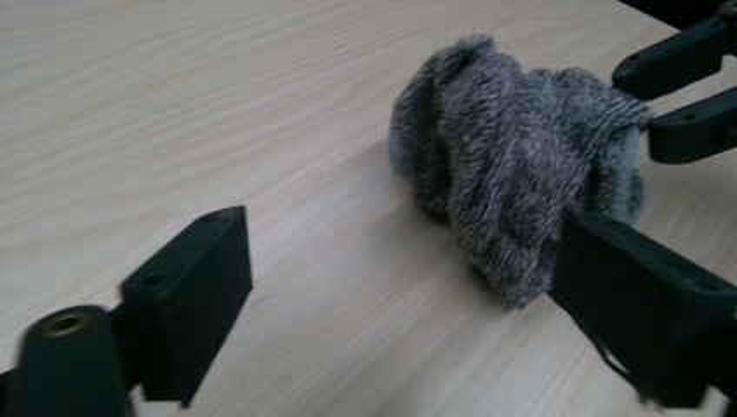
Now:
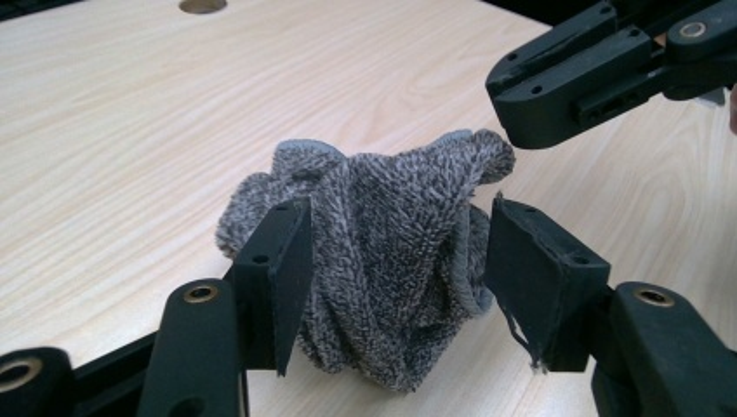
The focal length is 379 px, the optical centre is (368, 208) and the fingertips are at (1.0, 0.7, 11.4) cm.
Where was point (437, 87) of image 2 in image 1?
[517, 39]
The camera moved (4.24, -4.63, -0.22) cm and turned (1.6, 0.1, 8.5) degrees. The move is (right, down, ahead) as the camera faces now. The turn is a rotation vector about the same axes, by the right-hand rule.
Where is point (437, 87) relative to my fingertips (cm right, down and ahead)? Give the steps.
Match in image 1: (517, 39)
Lens distortion: small
With the camera's turn undone = (517, 39) rotated by (-1.6, -0.1, -8.5) degrees = (489, 32)
Disparity in y = 32 − 87 = -55 px
Pixels from centre = 32 − 208 = -176 px
Depth = (focal length × move down − pixels from centre × move ahead) ÷ disparity = (379 × (-4.63) − (-176) × (-0.22)) ÷ (-55) = (-1754.77 − 38.72) ÷ (-55) = -1793.49 ÷ (-55) = 32.6 cm
Right of the camera = (x − centre x) × depth ÷ focal length = (437 − 368) × 32.6 ÷ 379 = 5.9 cm
Down from the camera = (y − centre y) × depth ÷ focal length = (87 − 208) × 32.6 ÷ 379 = -10.4 cm
From the fingertips = (right, down, depth) − fingertips = (5.9, -10.4, 32.6) − (1.0, 0.7, 11.4) = (4.9, -11.1, 21.2) cm
Between the fingers? no
